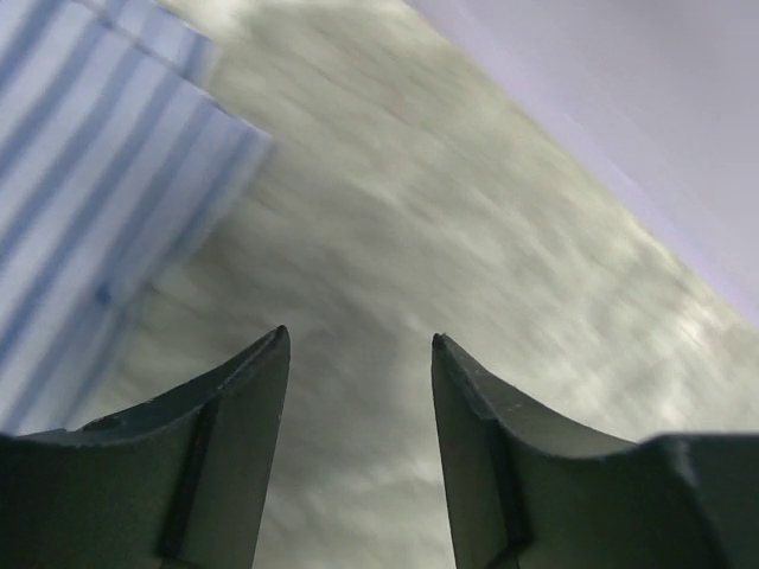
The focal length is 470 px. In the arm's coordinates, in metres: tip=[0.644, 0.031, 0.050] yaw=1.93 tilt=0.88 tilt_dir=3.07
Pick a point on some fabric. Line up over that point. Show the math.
Fabric: at (122, 160)
Where the gripper would land: (331, 328)
Offset right in the picture ≈ -0.066 m
Offset up in the picture ≈ 0.055 m
Picture right, in the arm's axes = (cos(yaw), sin(yaw)) = (cos(1.93), sin(1.93)) = (-0.352, 0.936)
Picture up, in the arm's axes = (-sin(yaw), cos(yaw)) = (-0.936, -0.352)
Move = offset right · picture right + offset up · picture up = -0.066 · (-0.352, 0.936) + 0.055 · (-0.936, -0.352) = (-0.028, -0.081) m
New position = tip + move = (0.644, 0.031) + (-0.028, -0.081) = (0.616, -0.050) m
Distance to move = √((-0.028)² + (-0.081)²) = 0.086 m
Lined up before the move (within 0.02 m)? 0.086 ≥ 0.02, so no
